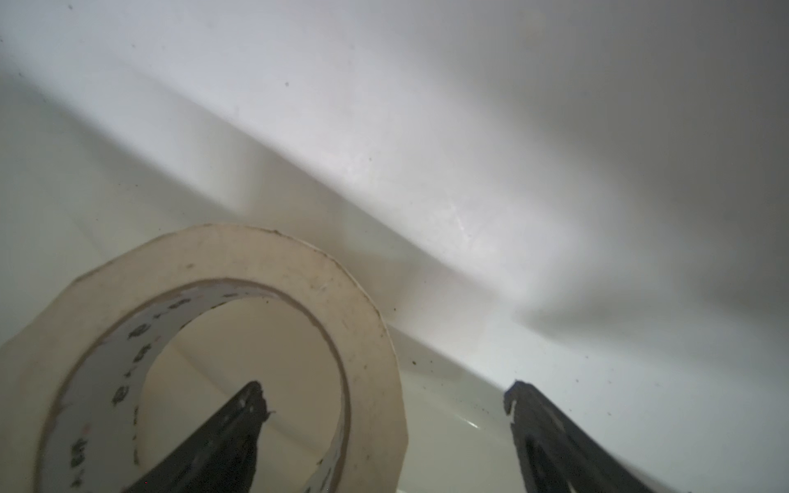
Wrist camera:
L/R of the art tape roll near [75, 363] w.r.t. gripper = left
